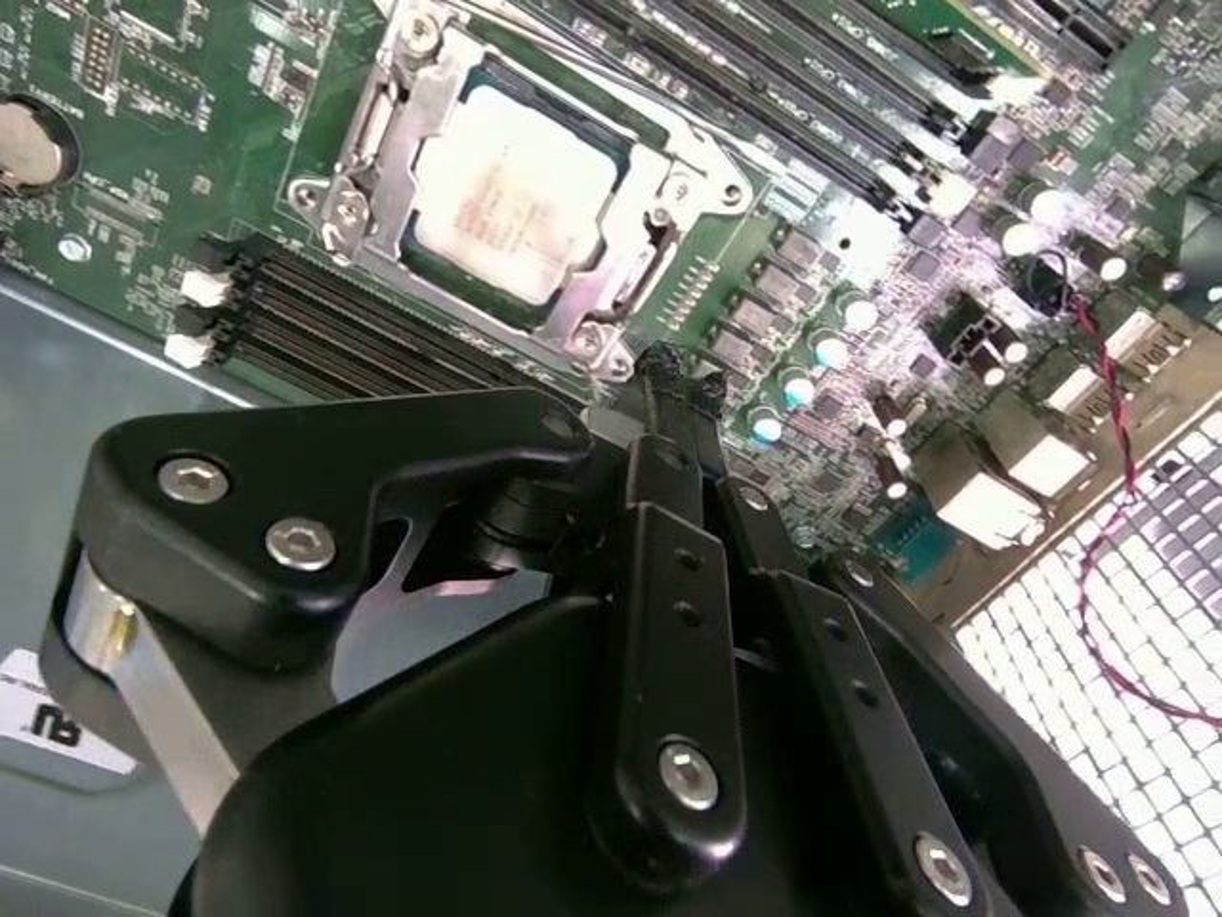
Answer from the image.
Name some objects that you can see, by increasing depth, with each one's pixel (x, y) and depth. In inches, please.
1. black RAM slot: [894, 37], 6.5 in
2. black RAM slot: [892, 86], 6.8 in
3. black RAM slot: [732, 92], 6.9 in
4. black RAM slot: [894, 151], 7.0 in
5. cylindrical capacitor: [1045, 205], 7.0 in
6. cylindrical capacitor: [1016, 237], 7.2 in
7. cylindrical capacitor: [1156, 268], 7.4 in
8. cylindrical capacitor: [1089, 251], 7.4 in
9. green motherboard: [879, 220], 7.5 in
10. cylindrical capacitor: [1012, 350], 7.7 in
11. cylindrical capacitor: [858, 314], 7.7 in
12. cylindrical capacitor: [984, 362], 7.9 in
13. cylindrical capacitor: [829, 350], 8.0 in
14. cylindrical capacitor: [797, 384], 8.2 in
15. cylindrical capacitor: [892, 421], 8.2 in
16. cylindrical capacitor: [766, 426], 8.5 in
17. cylindrical capacitor: [894, 484], 8.6 in

